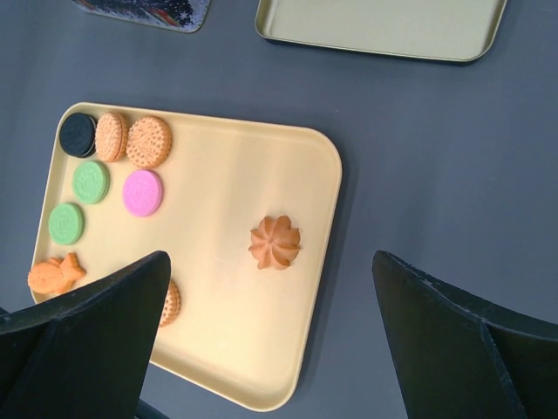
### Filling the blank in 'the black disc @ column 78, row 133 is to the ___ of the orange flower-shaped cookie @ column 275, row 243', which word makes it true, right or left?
left

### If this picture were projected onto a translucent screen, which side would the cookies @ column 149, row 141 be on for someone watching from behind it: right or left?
right

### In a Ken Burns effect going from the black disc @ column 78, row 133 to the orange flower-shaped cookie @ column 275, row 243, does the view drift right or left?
right

